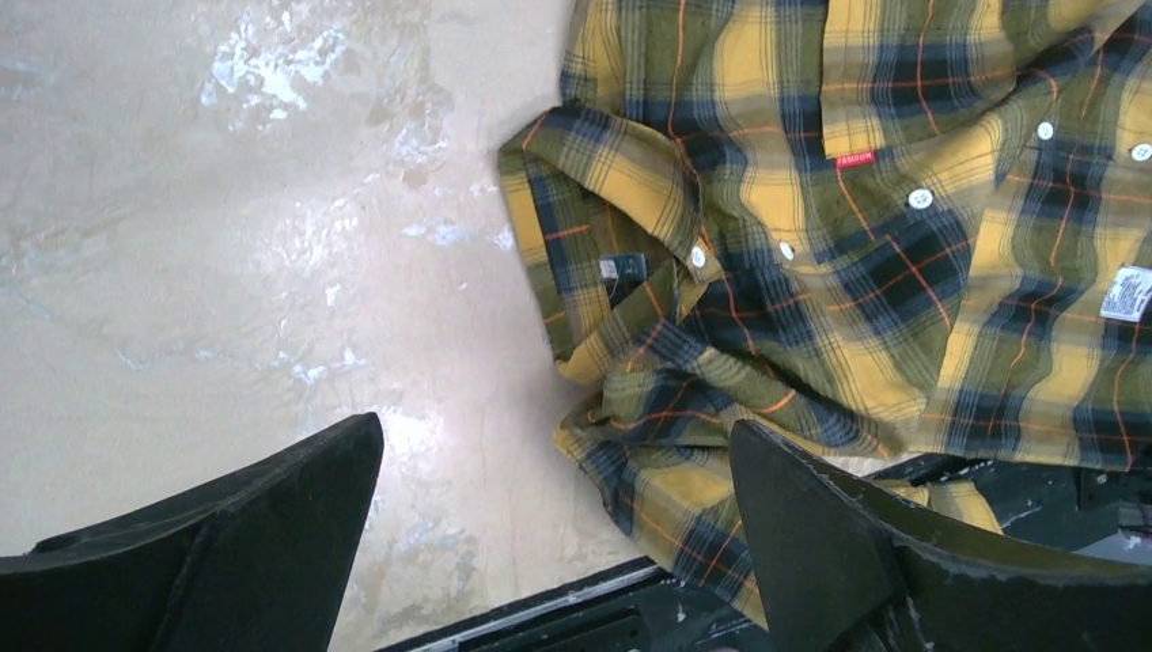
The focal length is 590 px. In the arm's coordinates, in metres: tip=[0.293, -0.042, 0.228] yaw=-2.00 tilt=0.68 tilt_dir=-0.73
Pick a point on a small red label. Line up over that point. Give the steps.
Small red label: at (857, 159)
Spot straight below the gripper: (484, 301)
Error right in the picture ≈ 0.243 m
Error up in the picture ≈ 0.091 m
Picture right, in the arm's axes = (cos(yaw), sin(yaw)) = (cos(-2.00), sin(-2.00)) = (-0.416, -0.909)
Picture up, in the arm's axes = (-sin(yaw), cos(yaw)) = (0.909, -0.416)
Move = error right · picture right + error up · picture up = 0.243 · (-0.416, -0.909) + 0.091 · (0.909, -0.416) = (-0.018, -0.259) m
Goal = tip + move = (0.293, -0.042) + (-0.018, -0.259) = (0.275, -0.301) m
Distance to move = √((-0.018)² + (-0.259)²) = 0.260 m
Already lined up (within 0.02 m)? 0.260 ≥ 0.02, so no
